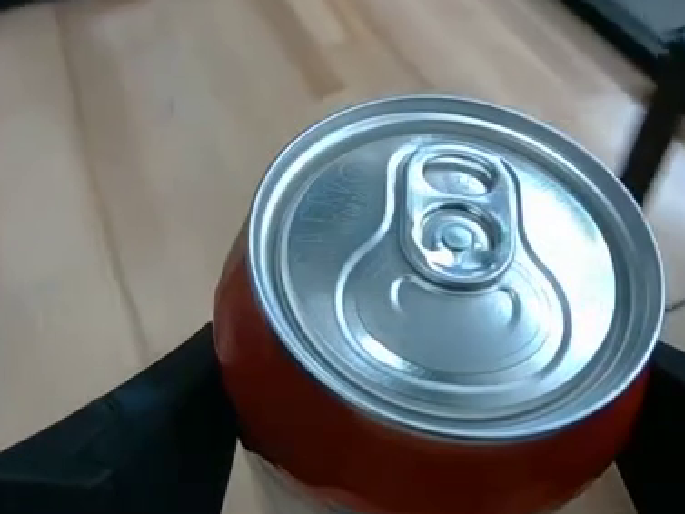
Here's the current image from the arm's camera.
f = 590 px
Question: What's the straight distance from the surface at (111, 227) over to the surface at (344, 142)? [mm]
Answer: 274 millimetres or so.

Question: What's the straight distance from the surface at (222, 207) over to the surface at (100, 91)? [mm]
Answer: 143 millimetres or so.

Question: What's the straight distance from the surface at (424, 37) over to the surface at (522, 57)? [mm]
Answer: 71 millimetres or so.

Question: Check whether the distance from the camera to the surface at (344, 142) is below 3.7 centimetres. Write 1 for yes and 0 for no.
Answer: 0

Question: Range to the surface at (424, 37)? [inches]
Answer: That's 16.5 inches.

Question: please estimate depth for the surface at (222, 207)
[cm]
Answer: The depth is 33.2 centimetres.

